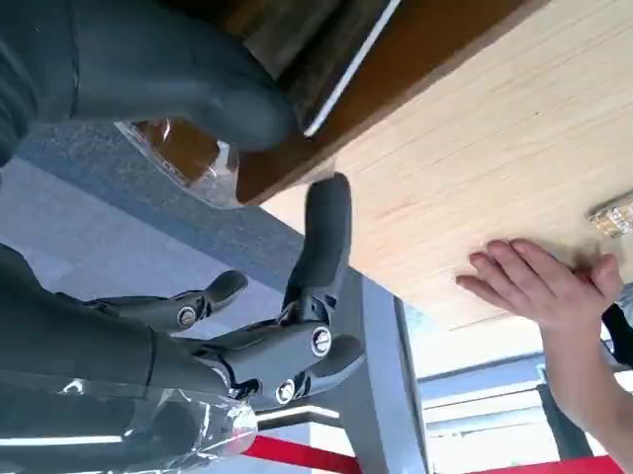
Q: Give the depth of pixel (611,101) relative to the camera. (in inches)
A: ~11.4 inches.
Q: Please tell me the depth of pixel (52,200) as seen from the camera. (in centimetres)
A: ~143.5 centimetres.
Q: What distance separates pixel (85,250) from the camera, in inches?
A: ~66.3 inches.
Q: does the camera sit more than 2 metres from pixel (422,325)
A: Yes.
